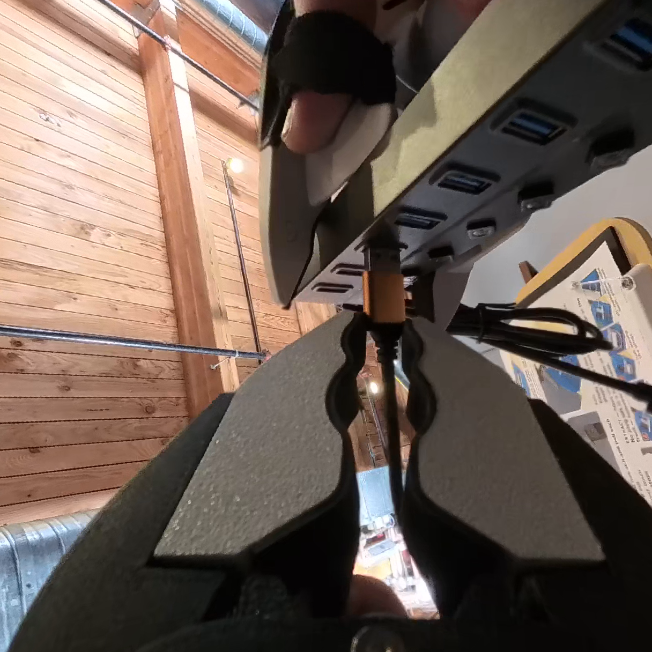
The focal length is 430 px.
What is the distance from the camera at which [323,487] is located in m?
0.072

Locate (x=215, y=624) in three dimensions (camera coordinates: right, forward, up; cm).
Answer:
(-1.3, 5.1, -3.6)

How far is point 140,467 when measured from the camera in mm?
2620

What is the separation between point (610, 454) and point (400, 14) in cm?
45.0

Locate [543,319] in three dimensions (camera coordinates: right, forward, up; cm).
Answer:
(10.4, 19.2, 0.2)

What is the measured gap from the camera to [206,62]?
4.433m

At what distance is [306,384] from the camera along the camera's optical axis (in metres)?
0.097

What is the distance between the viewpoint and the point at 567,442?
0.075 meters

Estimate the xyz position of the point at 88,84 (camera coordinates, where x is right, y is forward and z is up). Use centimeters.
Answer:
(-165.9, 354.0, 171.5)

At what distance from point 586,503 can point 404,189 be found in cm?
8.3

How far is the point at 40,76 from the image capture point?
327.3cm

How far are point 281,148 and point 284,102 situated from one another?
0.015 meters

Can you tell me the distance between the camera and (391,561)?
2.940 meters

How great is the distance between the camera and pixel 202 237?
10.468 ft

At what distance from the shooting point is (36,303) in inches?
103.35

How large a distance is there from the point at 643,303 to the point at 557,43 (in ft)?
1.150
